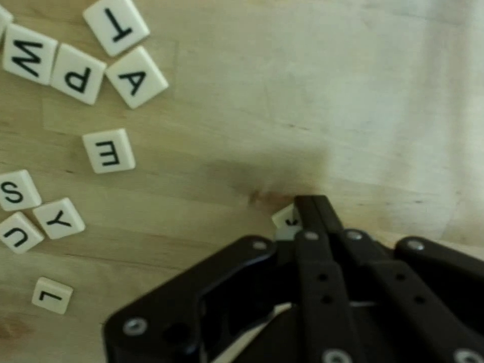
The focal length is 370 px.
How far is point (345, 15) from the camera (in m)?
0.14
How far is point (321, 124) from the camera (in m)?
0.16
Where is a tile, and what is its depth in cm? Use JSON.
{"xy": [135, 76], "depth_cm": 14.7}
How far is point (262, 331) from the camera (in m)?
0.09
